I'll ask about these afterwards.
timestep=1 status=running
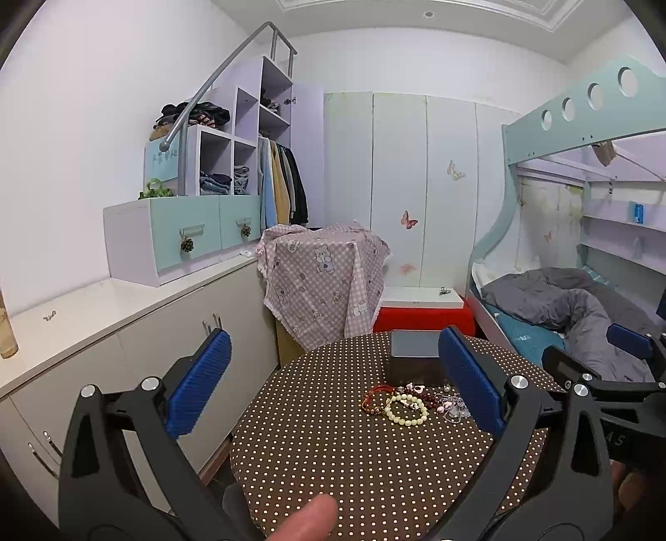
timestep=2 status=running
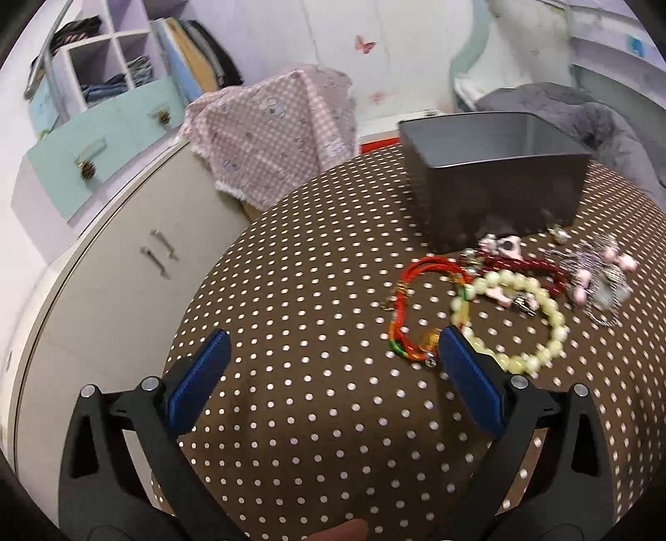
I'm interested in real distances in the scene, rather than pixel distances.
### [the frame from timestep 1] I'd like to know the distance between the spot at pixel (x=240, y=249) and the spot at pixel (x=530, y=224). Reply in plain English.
Looks like 7ft.

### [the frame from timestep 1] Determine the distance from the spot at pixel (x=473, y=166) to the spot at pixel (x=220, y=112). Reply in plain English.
They're about 5ft apart.

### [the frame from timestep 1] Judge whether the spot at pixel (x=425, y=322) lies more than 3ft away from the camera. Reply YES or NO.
YES

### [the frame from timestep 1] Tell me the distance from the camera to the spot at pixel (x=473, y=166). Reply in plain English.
About 5ft from the camera.

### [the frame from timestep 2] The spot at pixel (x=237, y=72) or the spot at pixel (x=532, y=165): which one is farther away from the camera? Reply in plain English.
I think the spot at pixel (x=237, y=72).

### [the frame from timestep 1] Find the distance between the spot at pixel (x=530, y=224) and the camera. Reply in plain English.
Close to 5ft.

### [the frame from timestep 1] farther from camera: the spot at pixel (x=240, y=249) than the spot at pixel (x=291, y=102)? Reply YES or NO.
NO

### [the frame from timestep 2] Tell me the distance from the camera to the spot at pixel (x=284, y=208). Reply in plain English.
1ft, roughly.

